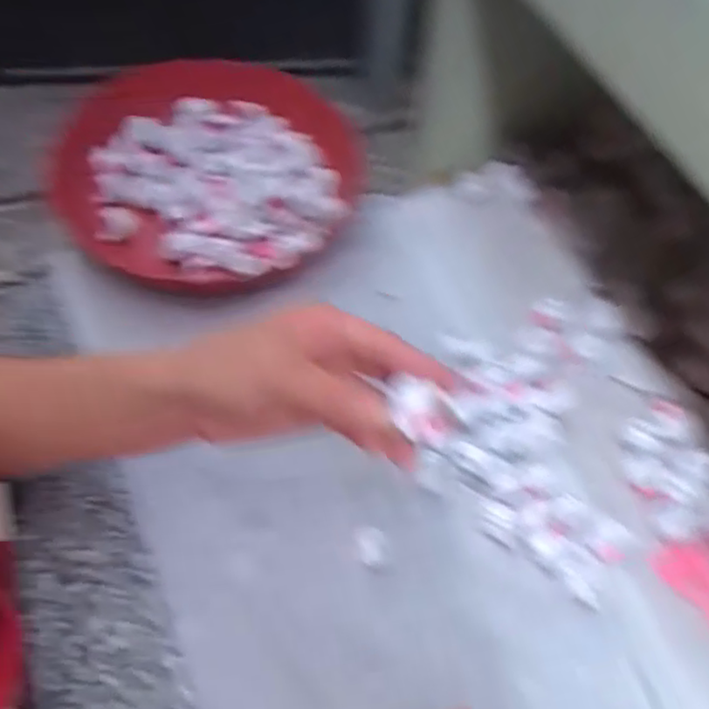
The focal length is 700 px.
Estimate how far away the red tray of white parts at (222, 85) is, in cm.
59.6
